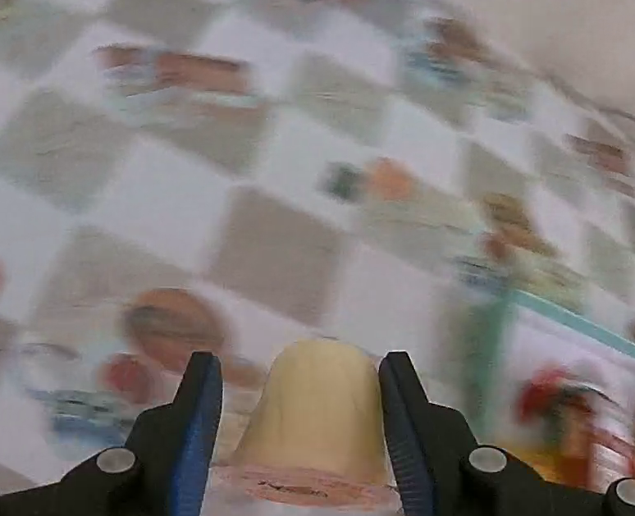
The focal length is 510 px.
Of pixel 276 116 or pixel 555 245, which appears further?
pixel 555 245

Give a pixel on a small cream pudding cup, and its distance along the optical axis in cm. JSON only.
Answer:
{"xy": [311, 416], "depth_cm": 10.7}

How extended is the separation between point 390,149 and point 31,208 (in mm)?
219

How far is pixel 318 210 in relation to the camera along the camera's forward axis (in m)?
0.28

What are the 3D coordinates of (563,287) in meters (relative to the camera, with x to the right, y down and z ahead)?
(0.183, 0.023, 0.343)

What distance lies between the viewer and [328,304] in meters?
0.26

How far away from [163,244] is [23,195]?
0.08 metres

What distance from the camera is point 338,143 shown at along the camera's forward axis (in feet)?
1.00

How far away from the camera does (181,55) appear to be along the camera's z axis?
0.28m

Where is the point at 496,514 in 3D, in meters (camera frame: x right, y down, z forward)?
(0.028, 0.039, 0.066)

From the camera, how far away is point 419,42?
37.9 centimetres

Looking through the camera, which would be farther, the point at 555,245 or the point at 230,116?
the point at 555,245

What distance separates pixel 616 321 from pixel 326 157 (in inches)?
10.71

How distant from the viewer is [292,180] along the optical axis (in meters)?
0.28

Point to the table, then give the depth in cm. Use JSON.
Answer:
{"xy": [164, 133], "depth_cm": 26.1}

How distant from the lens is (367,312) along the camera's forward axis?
0.893 feet

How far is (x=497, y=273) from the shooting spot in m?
0.32

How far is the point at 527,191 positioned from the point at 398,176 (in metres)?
0.12

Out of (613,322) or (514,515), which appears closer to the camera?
(514,515)
